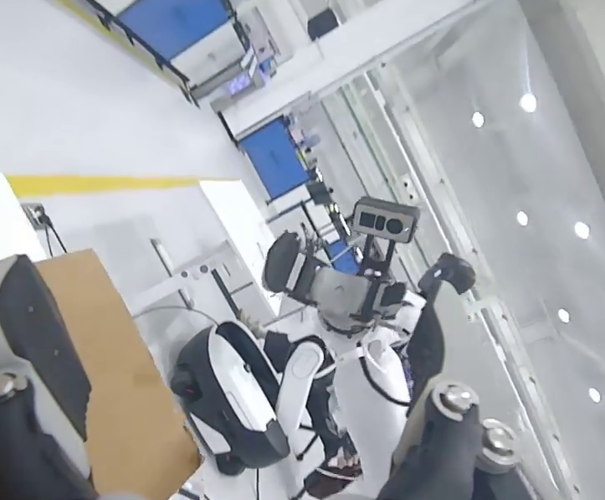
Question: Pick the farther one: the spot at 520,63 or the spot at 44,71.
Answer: the spot at 520,63

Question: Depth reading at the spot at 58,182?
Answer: 1.74 m

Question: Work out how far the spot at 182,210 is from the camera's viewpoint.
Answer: 3.21 m

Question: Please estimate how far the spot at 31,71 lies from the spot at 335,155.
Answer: 6.77 m

